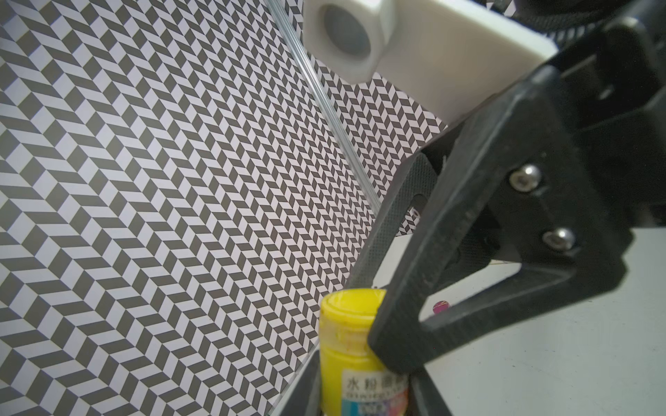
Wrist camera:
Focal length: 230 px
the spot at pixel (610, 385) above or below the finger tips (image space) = below
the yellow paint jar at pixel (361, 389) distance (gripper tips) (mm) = 19
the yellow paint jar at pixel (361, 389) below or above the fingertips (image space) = below
